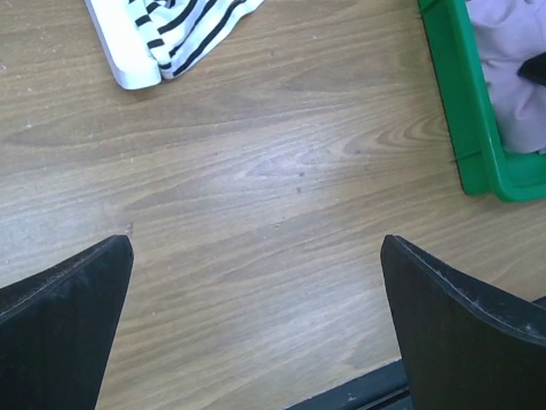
Query: If arms enter from the left and right edges of the photo and the nearer arm always does the grasp, should the left arm take the green tray at (498, 167)?
Result: No.
Query: For a grab at the centre of this view, which way would the grab be too far relative to the green tray at (498, 167), left or right?
Result: Left.
Query: Seen through the front of a slide of this image, which side holds the pink fabric at (521, 18), left or right?
Result: Right.
Query: For someone behind the camera facing the same way, is the pink fabric at (521, 18) on their left-hand side?
Result: No.
